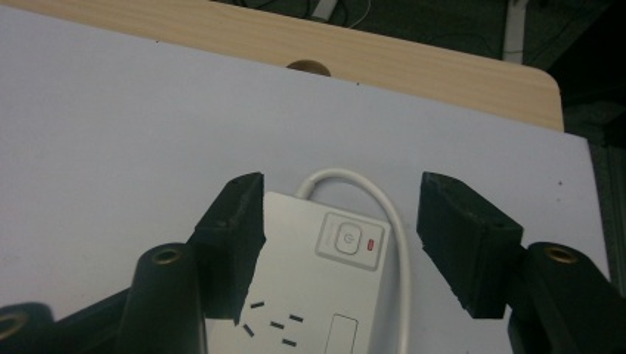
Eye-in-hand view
Let me know the depth of the white power strip @ [312, 306].
about 181 mm
Checking: how far is the white power strip @ [312, 306] from the power button @ [349, 233]?
about 47 mm
Jaw opening for the power button @ [349, 233]?
about 14 mm
distance from camera to the power button @ [349, 233]?
about 198 mm
